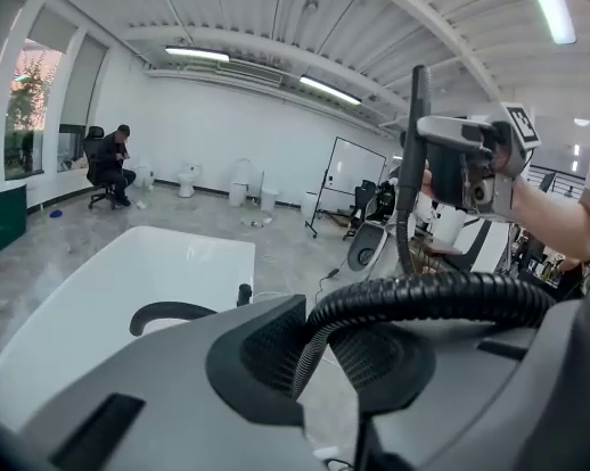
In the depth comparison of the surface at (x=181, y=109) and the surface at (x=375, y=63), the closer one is the surface at (x=375, y=63).
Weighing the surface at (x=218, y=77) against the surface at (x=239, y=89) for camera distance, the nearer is the surface at (x=218, y=77).
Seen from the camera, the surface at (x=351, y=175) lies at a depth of 2.89 m.
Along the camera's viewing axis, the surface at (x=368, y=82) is 2.06 m out.
